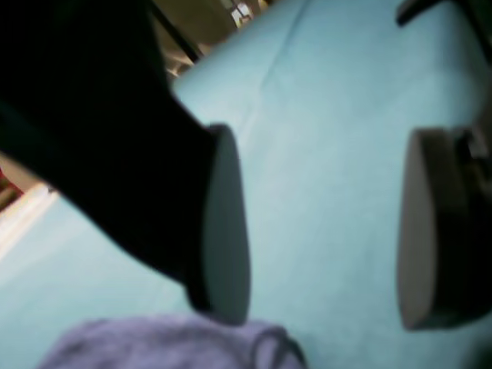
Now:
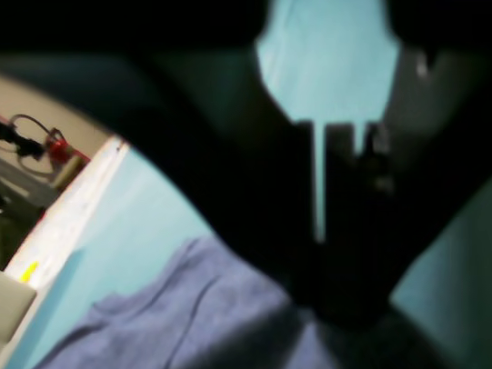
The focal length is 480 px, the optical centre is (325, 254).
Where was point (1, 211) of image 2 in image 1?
out of view
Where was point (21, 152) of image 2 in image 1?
out of view
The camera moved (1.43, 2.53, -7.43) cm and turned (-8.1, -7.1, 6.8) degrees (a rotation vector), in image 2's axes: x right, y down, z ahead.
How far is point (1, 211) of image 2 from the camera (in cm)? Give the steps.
Match in image 1: out of view, so can't triangulate
Depth by eye ≈ 177.7 cm
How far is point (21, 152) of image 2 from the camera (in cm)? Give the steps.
Match in image 1: out of view, so can't triangulate
Depth by eye ≈ 189.4 cm
